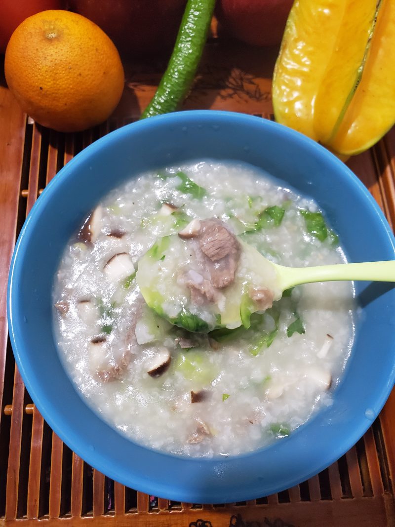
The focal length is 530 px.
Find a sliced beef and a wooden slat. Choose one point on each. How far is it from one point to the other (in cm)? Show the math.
Sliced beef: at (211, 259), depth ≈ 22.5 cm
Wooden slat: at (15, 447), depth ≈ 24.6 cm
Gap across the image ≈ 12.7 cm
Depth gap = 24.6 - 22.5 = 2.1 cm
Straight-line distance = √(gap across the image² + depth gap²) = √(12.7² + 2.1²) = 12.9 cm
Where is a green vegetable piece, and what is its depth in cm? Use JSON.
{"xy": [266, 335], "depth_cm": 24.6}
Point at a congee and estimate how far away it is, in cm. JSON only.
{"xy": [207, 337], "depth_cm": 24.3}
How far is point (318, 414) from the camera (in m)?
0.240
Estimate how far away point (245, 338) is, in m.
0.246
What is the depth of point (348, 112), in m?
0.268
